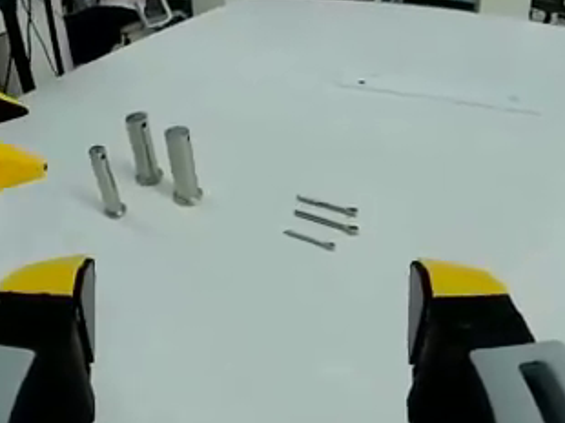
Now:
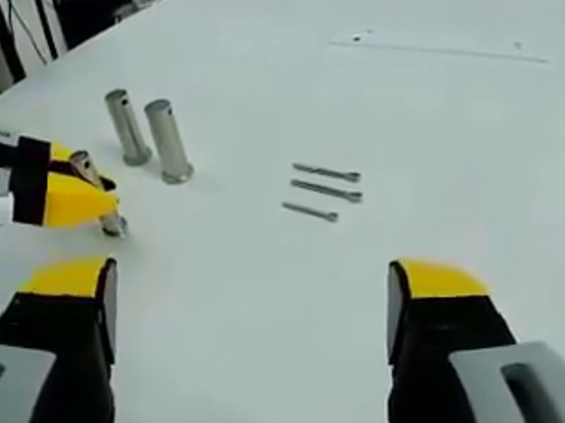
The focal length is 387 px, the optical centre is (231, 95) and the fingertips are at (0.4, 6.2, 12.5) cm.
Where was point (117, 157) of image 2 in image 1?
[130, 176]
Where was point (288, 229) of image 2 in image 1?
[289, 256]
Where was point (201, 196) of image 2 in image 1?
[208, 219]
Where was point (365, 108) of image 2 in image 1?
[365, 148]
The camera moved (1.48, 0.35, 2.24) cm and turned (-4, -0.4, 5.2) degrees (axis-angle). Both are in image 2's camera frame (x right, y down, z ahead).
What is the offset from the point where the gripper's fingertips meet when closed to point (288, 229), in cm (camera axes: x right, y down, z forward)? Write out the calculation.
Same point in image 1: (289, 256)
Lens distortion: too large to triangulate
Estimated depth ~ 23.3 cm
Right of the camera ~ 3.7 cm
Down from the camera ~ 8.5 cm
From the fingertips = (right, down, depth) - fingertips = (3.7, 8.5, 23.3) - (0.4, 6.2, 12.5) = (3.3, 2.3, 10.8) cm
Between the fingers? no
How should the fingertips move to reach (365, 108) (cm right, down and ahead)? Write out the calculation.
Same point in image 1: (365, 148)
Lens distortion: small
With the camera's turn undone = (365, 148) rotated by (4, 0.4, -5.2) degrees = (370, 108)
Disparity in x = 370 - 365 = 5 px, too small to triangulate
Estimated depth ~ 34.0 cm
Right of the camera ~ 12.3 cm
Down from the camera ~ 1.2 cm
From the fingertips = (right, down, depth) - fingertips = (12.3, 1.2, 34.0) - (0.4, 6.2, 12.5) = (11.9, -5.0, 21.5) cm
Between the fingers? no
